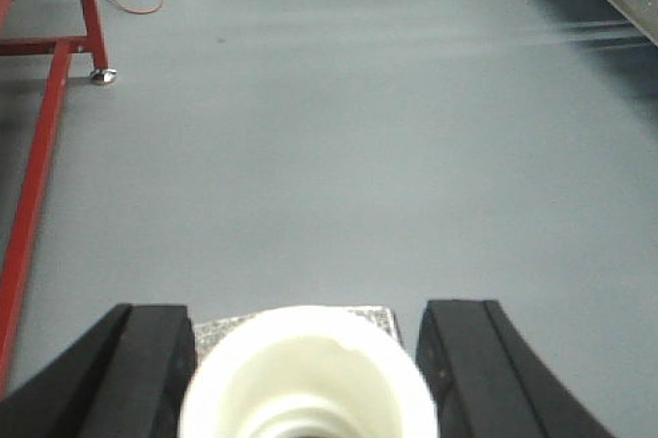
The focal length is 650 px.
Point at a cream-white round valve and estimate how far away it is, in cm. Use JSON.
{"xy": [308, 393], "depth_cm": 13.1}
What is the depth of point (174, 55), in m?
2.120
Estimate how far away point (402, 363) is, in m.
0.119
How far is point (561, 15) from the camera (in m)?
2.436
